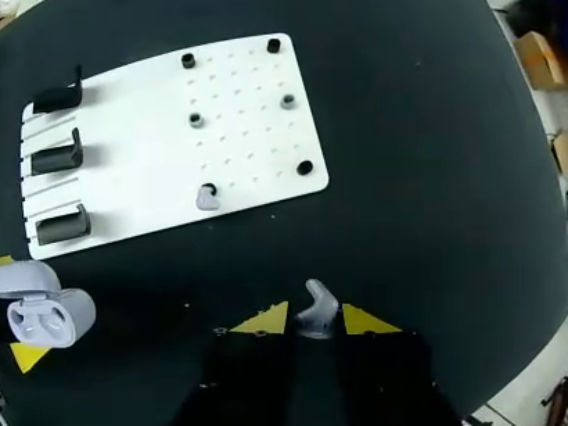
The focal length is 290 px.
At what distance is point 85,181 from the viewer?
8.55 inches

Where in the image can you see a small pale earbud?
(313,308)

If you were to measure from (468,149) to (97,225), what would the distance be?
388mm

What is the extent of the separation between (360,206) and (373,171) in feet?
0.116

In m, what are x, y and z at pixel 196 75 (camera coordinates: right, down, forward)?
(-0.082, -0.121, 0.235)

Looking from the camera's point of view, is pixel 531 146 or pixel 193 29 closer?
pixel 193 29

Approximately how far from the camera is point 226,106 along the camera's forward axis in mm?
237

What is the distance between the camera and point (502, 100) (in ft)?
0.971

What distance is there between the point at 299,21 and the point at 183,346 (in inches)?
13.21

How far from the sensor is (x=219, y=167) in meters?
0.235

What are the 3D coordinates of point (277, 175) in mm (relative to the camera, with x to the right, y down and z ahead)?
(-5, -31, 241)

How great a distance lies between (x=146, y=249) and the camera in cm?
23.0

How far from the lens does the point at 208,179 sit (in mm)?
233

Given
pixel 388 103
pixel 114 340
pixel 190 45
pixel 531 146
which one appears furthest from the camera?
pixel 531 146

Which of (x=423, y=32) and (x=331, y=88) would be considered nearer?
(x=331, y=88)

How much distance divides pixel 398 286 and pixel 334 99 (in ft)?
0.625

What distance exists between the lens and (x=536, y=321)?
29.1 cm

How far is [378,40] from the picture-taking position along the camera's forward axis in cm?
27.1
